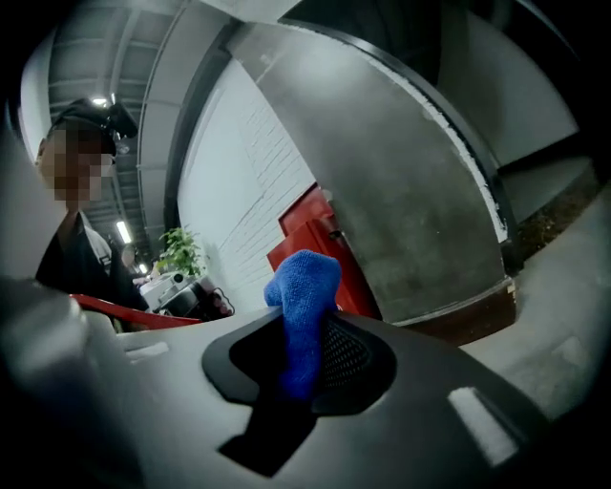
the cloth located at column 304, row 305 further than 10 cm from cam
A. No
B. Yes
A.
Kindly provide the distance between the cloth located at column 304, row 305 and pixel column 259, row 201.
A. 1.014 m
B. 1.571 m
A.
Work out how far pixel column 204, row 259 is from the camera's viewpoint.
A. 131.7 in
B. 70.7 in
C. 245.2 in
B.
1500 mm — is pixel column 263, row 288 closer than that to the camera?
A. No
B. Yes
B.
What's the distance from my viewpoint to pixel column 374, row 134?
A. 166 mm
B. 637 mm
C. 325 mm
C.
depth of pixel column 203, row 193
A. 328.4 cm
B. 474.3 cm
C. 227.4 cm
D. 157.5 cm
D.
